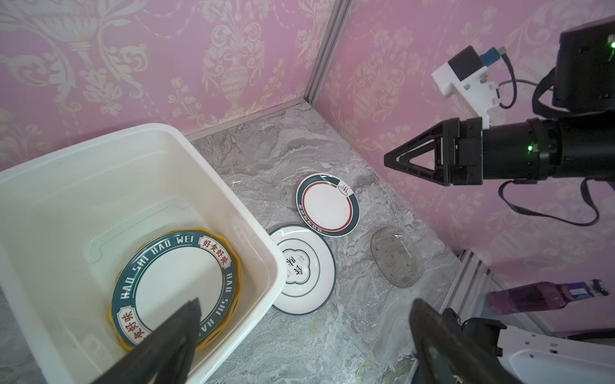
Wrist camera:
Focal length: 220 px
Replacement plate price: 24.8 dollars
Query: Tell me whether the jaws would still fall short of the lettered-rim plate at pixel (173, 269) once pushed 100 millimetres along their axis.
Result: Yes
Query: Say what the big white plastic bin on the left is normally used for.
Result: Holding or carrying items
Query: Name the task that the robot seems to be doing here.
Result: Sorting or collecting plates
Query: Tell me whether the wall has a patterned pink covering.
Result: Yes, the wall is pink with an ornate pattern.
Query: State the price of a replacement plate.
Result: A replacement plate costs 24.8 dollars.
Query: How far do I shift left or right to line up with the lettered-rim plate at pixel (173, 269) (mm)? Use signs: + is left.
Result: +227
